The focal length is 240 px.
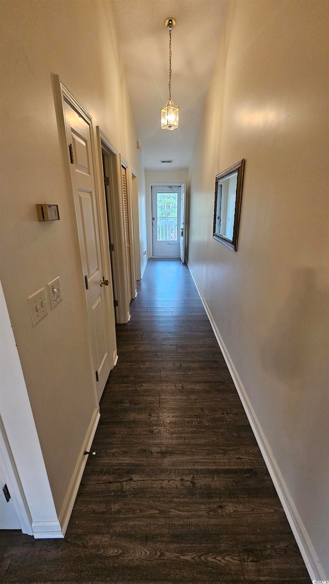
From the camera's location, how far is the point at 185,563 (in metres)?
1.07

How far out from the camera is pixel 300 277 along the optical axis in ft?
3.66

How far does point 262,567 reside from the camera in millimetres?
1054

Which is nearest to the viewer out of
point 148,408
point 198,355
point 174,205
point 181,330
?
point 148,408

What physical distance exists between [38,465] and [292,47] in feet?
7.22

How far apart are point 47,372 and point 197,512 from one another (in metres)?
1.04

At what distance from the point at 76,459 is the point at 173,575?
2.21ft

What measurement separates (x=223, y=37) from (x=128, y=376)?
3.49 metres

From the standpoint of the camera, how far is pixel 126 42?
271 cm

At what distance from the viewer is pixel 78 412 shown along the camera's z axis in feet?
4.66

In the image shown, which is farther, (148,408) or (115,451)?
(148,408)

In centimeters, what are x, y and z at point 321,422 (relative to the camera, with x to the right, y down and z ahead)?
(62, 52, 97)

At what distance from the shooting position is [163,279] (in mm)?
5211

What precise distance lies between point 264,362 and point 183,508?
90cm

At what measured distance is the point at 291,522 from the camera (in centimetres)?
117

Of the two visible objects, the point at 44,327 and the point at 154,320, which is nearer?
the point at 44,327

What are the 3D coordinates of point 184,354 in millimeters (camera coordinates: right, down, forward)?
(214, 654, 2570)

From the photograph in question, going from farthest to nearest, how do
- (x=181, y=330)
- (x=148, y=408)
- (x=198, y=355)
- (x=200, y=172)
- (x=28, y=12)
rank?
1. (x=200, y=172)
2. (x=181, y=330)
3. (x=198, y=355)
4. (x=148, y=408)
5. (x=28, y=12)

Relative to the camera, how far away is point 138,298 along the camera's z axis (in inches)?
164

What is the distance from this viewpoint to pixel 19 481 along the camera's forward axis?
1039 mm

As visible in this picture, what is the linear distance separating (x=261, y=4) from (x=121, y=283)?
8.60ft

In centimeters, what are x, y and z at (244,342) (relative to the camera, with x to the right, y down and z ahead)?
(63, 40, 191)

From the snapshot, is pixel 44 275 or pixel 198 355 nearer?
pixel 44 275
